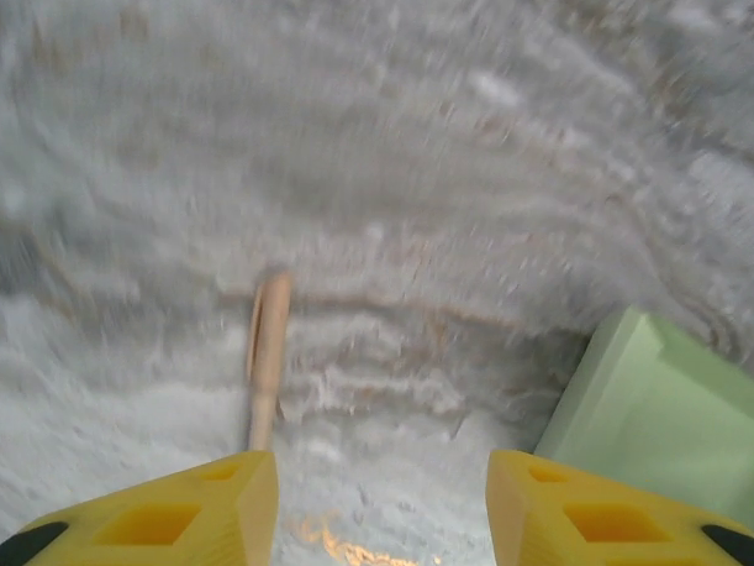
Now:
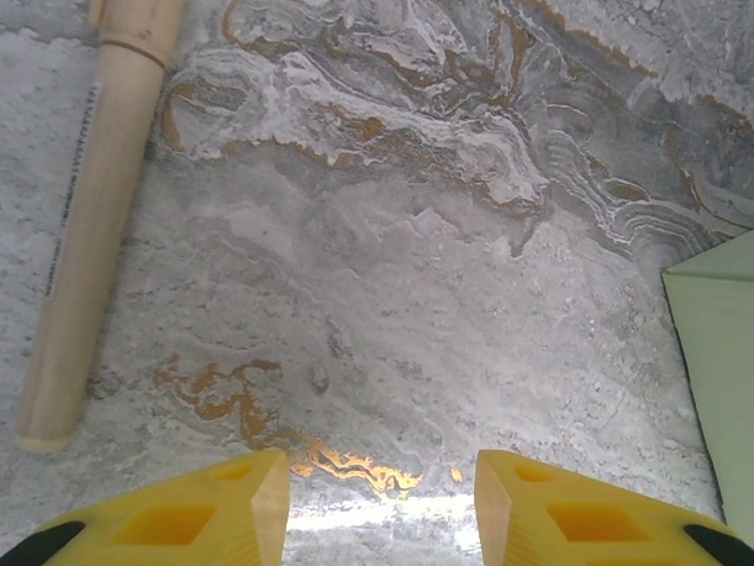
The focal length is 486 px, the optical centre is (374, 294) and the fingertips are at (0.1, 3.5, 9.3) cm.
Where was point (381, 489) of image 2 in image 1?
out of view
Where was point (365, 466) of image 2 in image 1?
[387, 559]
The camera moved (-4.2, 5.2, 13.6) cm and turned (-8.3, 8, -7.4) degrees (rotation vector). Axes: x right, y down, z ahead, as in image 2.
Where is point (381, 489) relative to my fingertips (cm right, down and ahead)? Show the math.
Match in image 1: out of view, so can't triangulate
Estimated depth ≈ 12.5 cm
Right of the camera = (x − centre x) × depth / focal length = (381 − 374) × 12.5 / 486 = 0.2 cm
Down from the camera = (y − centre y) × depth / focal length = (489 − 294) × 12.5 / 486 = 5.0 cm
From the fingertips = (right, down, depth) − fingertips = (0.2, 5.0, 12.5) − (0.1, 3.5, 9.3) = (0.1, 1.5, 3.2) cm
If I closed now, would that point be between the fingertips? no
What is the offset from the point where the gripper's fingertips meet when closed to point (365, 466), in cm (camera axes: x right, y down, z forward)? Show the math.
Match in image 1: (387, 559)
Lens distortion: small
With the camera's turn undone = (387, 559) rotated by (8.3, -8, 7.4) degrees = (292, 471)
Shift in x = 292 − 365 = -73 px
Pixels from centre = 292 − 374 = -82 px
Depth = (focal length × move right − pixels from centre × move ahead) / shift = (486 × (-4.2) − (-82) × 13.6) / (-73) = (-2041.2 − (-1115.2)) / (-73) = -926 / (-73) = 12.7 cm
Right of the camera = (x − centre x) × depth / focal length = (365 − 374) × 12.7 / 486 = -0.2 cm
Down from the camera = (y − centre y) × depth / focal length = (466 − 294) × 12.7 / 486 = 4.5 cm
From the fingertips = (right, down, depth) − fingertips = (-0.2, 4.5, 12.7) − (0.1, 3.5, 9.3) = (-0.3, 1.0, 3.4) cm
If I closed now, would that point be between the fingertips? no
